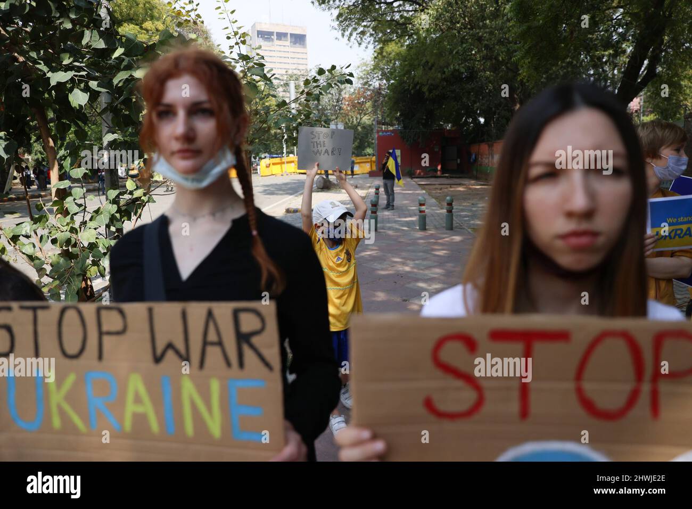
How far into the scene is the silver necklace, counting from the camera?
1: 2.20 m
2: 1.44 m
3: 3.36 m
4: 0.94 m
Answer: 2
Quick one: depth of the blue surgical face mask at pixel [200, 175]?
1: 0.52 m
2: 1.40 m
3: 0.85 m
4: 2.31 m
Answer: 2
Estimate the true distance between the white t-shirt at pixel [458, 310] and the blue surgical face mask at pixel [200, 175].
1: 0.25 m
2: 2.19 m
3: 0.52 m
4: 1.07 m
Answer: 3
Need depth of the white t-shirt from the camera.
1: 0.93 m
2: 0.47 m
3: 1.30 m
4: 0.66 m
Answer: 3
